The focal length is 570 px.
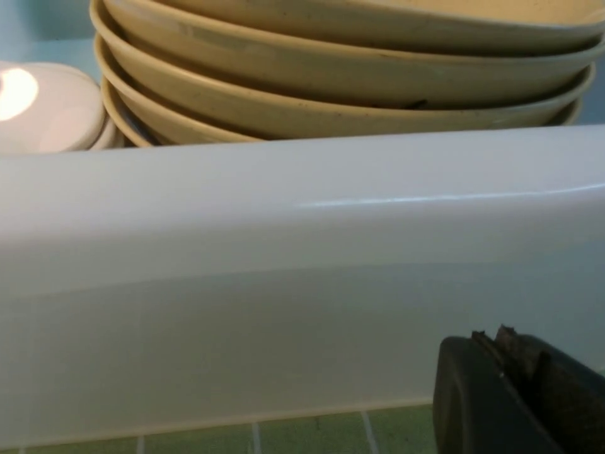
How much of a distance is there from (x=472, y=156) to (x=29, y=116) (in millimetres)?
209

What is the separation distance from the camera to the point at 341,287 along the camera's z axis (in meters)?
0.17

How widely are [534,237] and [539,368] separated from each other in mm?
74

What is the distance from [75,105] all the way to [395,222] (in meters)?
0.18

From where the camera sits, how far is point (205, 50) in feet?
0.64

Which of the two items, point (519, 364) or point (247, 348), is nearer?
point (519, 364)

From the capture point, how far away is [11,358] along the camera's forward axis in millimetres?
171

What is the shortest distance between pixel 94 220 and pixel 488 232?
0.10m

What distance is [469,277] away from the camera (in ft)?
0.58

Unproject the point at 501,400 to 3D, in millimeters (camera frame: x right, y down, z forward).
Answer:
(31, 27, 92)

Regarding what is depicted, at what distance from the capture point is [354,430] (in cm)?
24.0

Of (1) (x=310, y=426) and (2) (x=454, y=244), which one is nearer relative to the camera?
(2) (x=454, y=244)

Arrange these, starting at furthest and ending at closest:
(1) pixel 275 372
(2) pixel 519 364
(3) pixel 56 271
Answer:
(1) pixel 275 372
(3) pixel 56 271
(2) pixel 519 364

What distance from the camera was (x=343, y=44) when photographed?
190mm

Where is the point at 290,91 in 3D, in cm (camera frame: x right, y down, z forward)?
(-0.4, -4.8, 20.2)

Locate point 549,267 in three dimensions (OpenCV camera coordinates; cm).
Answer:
(7.7, 1.3, 18.2)

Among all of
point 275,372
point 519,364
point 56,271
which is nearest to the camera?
point 519,364

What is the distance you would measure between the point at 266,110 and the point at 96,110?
0.326 feet

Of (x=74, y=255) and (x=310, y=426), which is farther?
(x=310, y=426)

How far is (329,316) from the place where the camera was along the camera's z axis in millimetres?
183

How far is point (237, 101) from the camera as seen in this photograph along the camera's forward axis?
204 mm

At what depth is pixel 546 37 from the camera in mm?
204
